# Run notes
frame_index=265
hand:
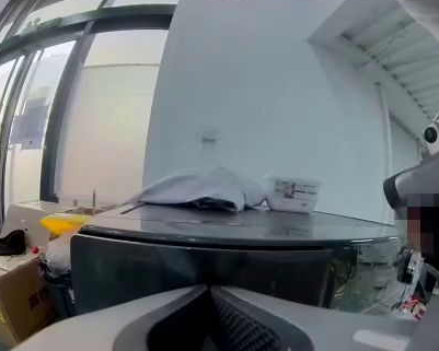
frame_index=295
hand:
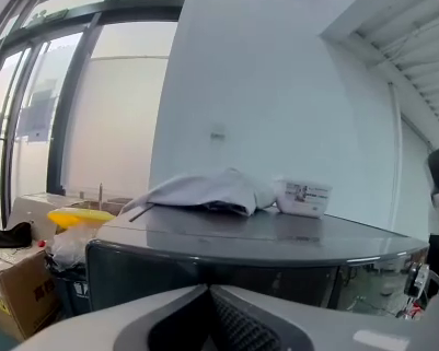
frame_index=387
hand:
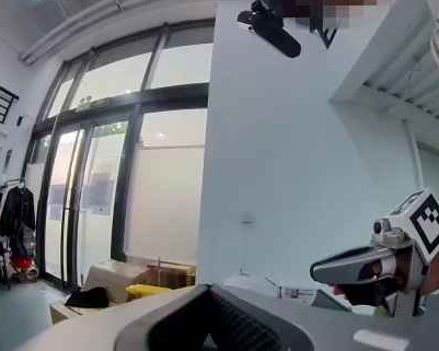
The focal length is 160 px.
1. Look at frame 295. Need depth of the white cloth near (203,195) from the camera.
about 28.3 centimetres
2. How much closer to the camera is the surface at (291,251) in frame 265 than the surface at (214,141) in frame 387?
127.0 centimetres
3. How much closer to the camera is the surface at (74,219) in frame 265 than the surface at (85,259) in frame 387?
91.0 centimetres
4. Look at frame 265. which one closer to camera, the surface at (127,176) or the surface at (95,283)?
the surface at (95,283)
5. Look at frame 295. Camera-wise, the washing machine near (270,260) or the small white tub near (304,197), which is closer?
the washing machine
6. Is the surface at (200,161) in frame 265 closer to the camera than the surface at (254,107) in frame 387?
yes
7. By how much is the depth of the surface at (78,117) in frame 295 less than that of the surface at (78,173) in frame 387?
58.3 centimetres
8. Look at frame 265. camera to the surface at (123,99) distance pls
about 122.7 centimetres
